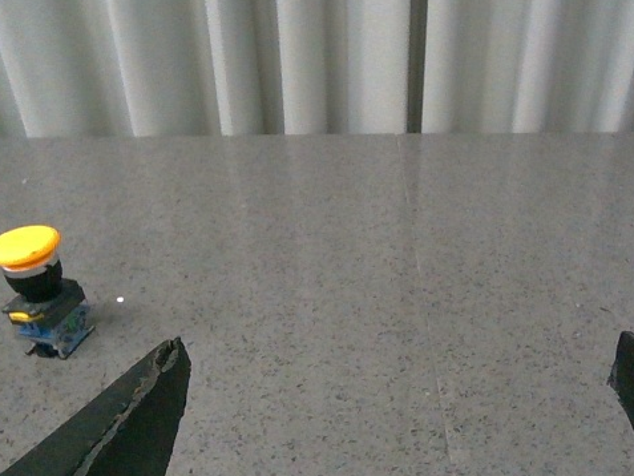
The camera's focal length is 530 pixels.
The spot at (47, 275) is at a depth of 13 inches.
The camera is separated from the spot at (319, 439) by 11 inches.
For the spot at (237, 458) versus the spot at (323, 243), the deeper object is the spot at (323, 243).
